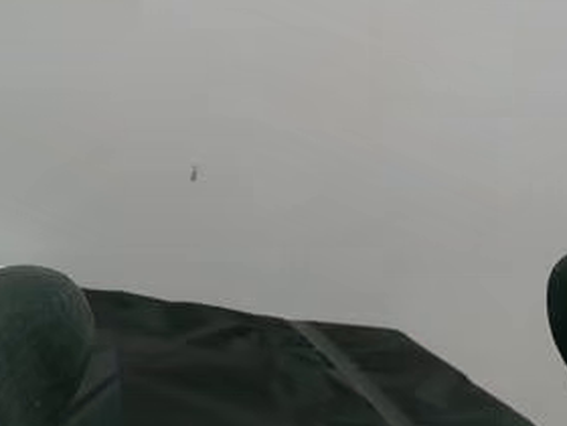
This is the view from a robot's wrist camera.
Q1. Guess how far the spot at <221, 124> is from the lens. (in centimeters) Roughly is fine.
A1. Maybe 60 centimeters.

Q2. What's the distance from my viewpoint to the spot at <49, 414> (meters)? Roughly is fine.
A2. 0.09 meters.

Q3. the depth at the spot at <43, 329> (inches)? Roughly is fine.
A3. I'd say 3 inches.

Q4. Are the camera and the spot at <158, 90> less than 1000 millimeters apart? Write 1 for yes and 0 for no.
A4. 1

